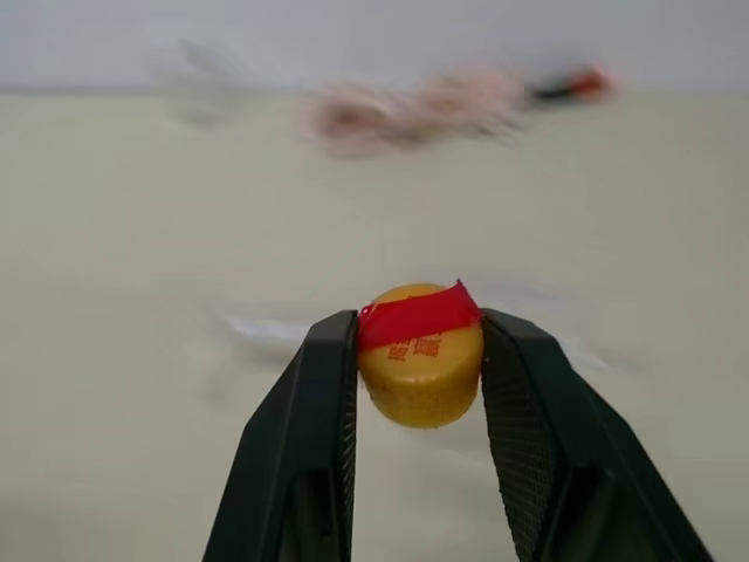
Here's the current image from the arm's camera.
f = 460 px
**How much is the width of the yellow cap?**
0.8 inches.

**Can you tell how far the yellow cap is from the camera?**
3.3 inches.

